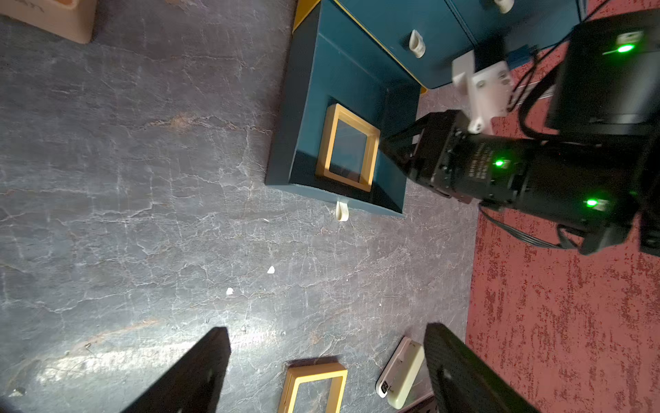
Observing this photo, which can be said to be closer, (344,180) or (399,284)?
(344,180)

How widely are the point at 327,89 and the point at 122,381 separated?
34.8cm

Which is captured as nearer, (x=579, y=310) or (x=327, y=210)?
(x=327, y=210)

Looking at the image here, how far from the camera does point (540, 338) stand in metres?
0.56

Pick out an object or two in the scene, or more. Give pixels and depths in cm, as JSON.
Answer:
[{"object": "pale green cylinder", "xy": [399, 379], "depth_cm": 38.3}]

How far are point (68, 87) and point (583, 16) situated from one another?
16.40 inches

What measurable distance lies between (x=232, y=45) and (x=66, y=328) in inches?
10.52

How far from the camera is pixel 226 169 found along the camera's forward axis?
9.36 inches

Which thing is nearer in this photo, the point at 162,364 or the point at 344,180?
the point at 162,364

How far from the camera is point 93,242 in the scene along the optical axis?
0.587ft

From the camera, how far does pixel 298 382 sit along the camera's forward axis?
0.28 m

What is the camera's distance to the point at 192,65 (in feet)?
0.71

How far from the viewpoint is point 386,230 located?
402 mm

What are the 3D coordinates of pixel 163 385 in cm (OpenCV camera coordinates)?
(-4.6, 4.7, 6.4)

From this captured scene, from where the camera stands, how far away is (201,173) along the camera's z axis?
22.4 cm

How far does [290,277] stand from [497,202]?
23.0 cm

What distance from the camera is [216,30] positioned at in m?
0.23

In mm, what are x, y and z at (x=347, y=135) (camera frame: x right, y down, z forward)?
(28, -93, 333)
